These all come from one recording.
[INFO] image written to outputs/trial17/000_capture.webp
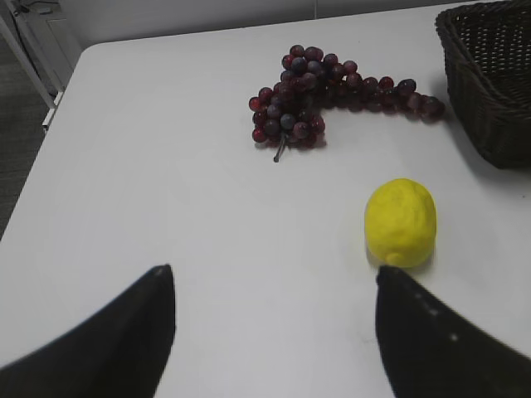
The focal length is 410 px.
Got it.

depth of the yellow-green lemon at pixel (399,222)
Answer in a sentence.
From the viewpoint of this photo, the yellow-green lemon at pixel (399,222) is 336 mm away.
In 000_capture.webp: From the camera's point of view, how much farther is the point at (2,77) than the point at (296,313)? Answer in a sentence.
The point at (2,77) sits deeper in the scene than the point at (296,313), by 1173 mm.
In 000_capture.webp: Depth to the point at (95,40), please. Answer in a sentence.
The range from the camera to the point at (95,40) is 625 mm.
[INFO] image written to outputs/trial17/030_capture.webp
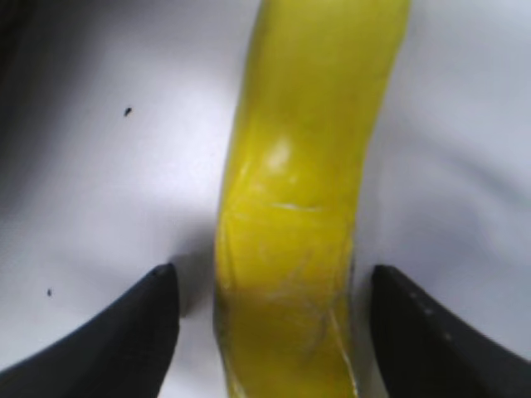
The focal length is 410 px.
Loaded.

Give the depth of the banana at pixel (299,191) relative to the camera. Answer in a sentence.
The estimated depth of the banana at pixel (299,191) from the camera is 97 mm.
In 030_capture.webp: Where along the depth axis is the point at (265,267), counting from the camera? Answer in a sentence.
The z-distance from the camera to the point at (265,267) is 99 mm.
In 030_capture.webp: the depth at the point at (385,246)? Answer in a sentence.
In camera coordinates, the point at (385,246) has a depth of 117 mm.
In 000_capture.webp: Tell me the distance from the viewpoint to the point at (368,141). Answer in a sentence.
Measured from the camera, the point at (368,141) is 474 mm away.
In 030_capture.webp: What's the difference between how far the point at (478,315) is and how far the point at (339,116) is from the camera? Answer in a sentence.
The point at (478,315) is farther from the camera than the point at (339,116) by 23 mm.
